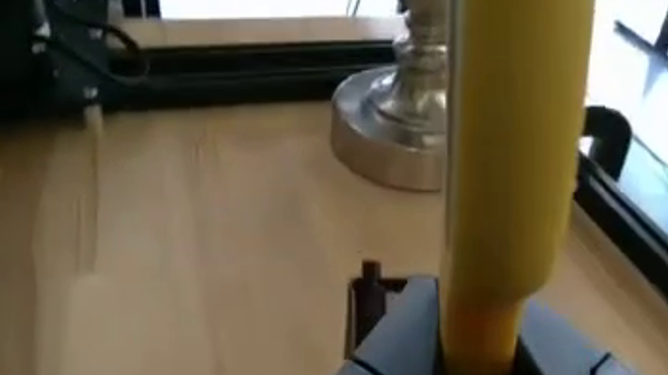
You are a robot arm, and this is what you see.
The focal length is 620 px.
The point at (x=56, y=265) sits 0.346 meters from the camera.
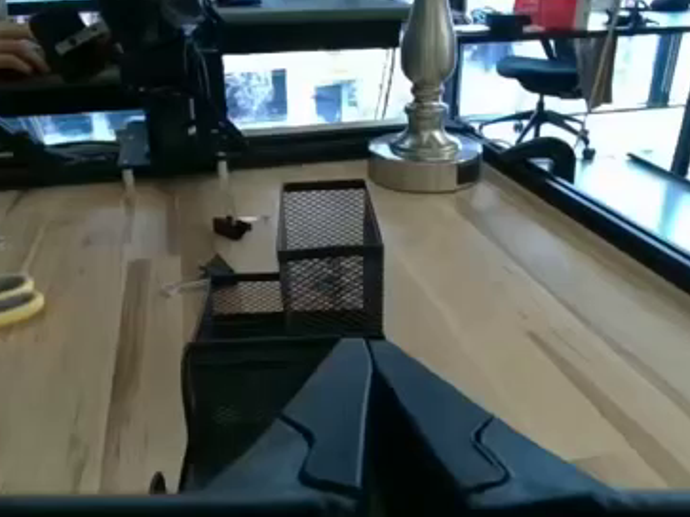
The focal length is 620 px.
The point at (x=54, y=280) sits 0.479 meters from the camera.
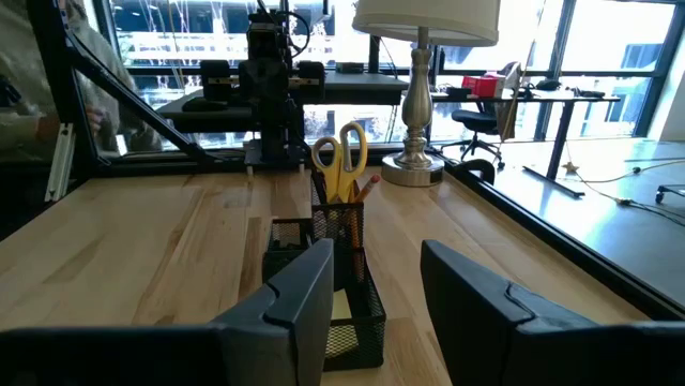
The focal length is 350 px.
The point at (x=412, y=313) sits 0.346 meters from the camera.
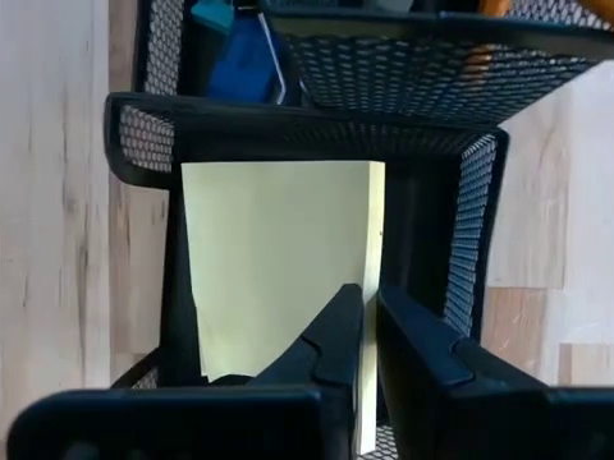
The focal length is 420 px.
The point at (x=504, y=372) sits 0.062 meters from the camera.
